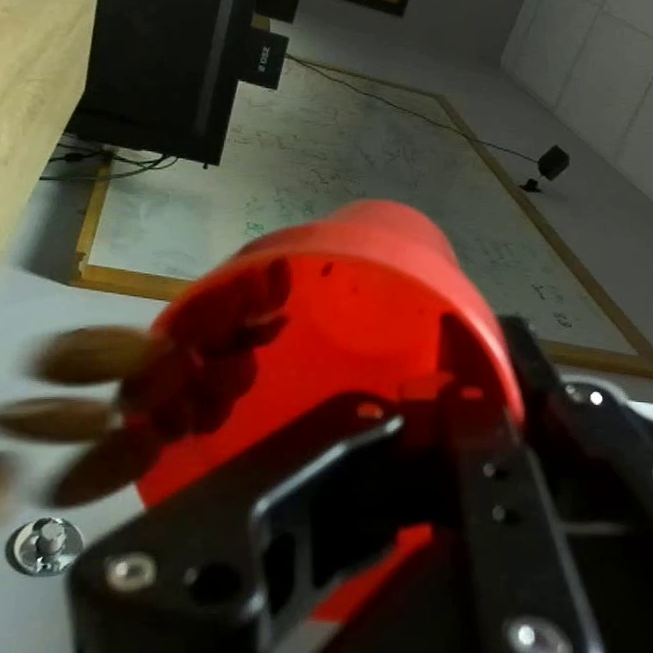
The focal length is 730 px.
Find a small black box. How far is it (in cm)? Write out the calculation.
Location: (264, 58)
Edges: (257, 85), (270, 31)
Size in the image = sqrt((270 - 257)^2 + (85 - 31)^2) = 56 px
Actual size ≈ 8.2 cm
Distance = focal length * actual size / size in the image = 730 * 8.2 / 56 = 106.9 cm
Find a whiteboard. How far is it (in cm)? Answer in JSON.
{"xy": [332, 172], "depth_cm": 149.5}
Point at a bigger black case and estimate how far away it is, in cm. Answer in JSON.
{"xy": [162, 44], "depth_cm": 109.2}
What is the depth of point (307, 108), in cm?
174.4
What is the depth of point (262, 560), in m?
0.095
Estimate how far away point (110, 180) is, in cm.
117.5
